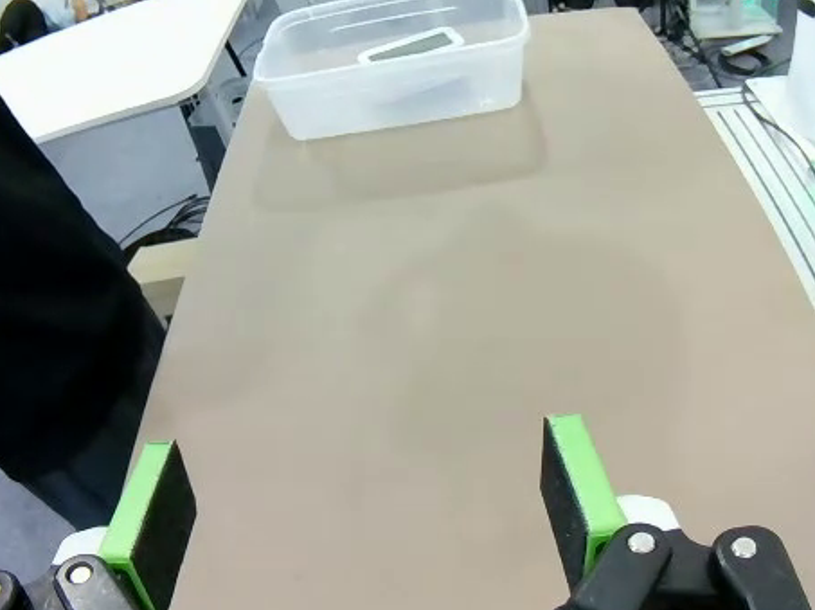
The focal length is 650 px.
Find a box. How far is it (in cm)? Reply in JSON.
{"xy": [369, 40], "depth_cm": 89.0}
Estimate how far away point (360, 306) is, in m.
0.592
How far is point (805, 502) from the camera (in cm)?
35.8
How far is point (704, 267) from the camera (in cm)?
52.7
